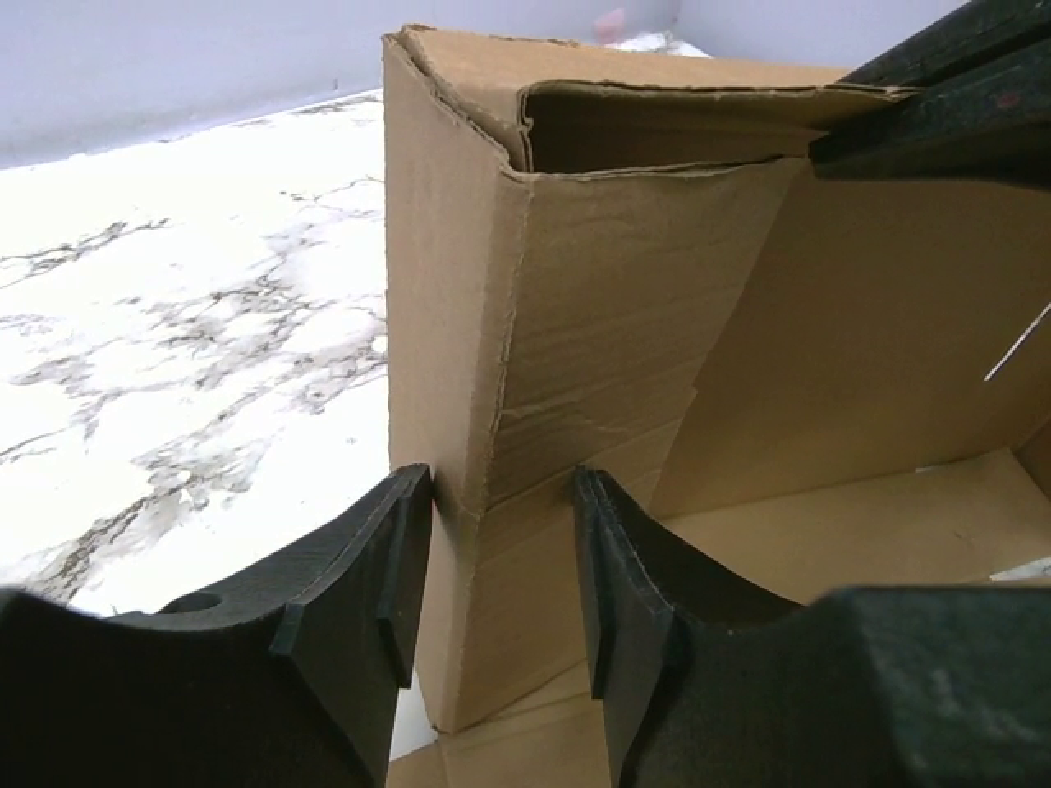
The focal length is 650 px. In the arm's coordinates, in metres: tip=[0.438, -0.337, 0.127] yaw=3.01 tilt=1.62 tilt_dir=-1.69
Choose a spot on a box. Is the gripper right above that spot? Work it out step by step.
Box: at (805, 361)
Going straight down, the gripper lands at: (501, 483)
Offset right in the picture: about 0.099 m
Offset up in the picture: about 0.066 m
Picture right, in the arm's axes = (cos(yaw), sin(yaw)) = (cos(3.01), sin(3.01)) = (-0.991, 0.131)
Picture up, in the arm's axes = (-sin(yaw), cos(yaw)) = (-0.131, -0.991)
Move = offset right * picture right + offset up * picture up = 0.099 * (-0.991, 0.131) + 0.066 * (-0.131, -0.991) = (-0.107, -0.052) m
Target = tip + move = (0.438, -0.337) + (-0.107, -0.052) = (0.331, -0.389) m
Distance to move = sqrt((-0.107)^2 + (-0.052)^2) = 0.119 m
Lined up (within 0.02 m)? 0.119 >= 0.02, so no
